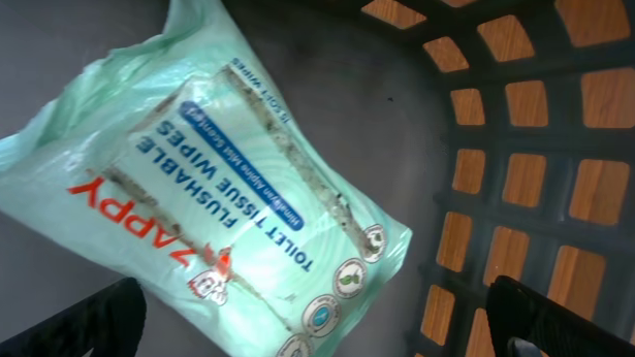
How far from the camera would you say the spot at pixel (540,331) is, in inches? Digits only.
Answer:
2.8
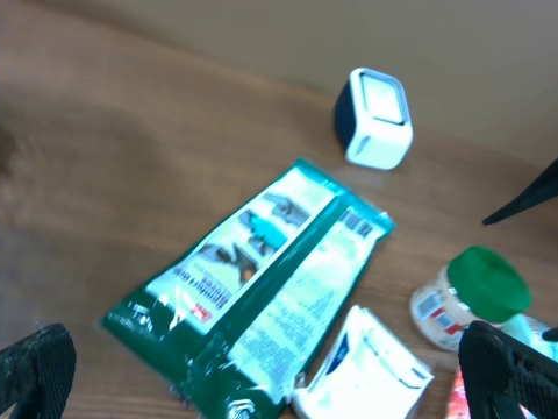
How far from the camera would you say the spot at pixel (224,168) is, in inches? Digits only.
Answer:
16.9
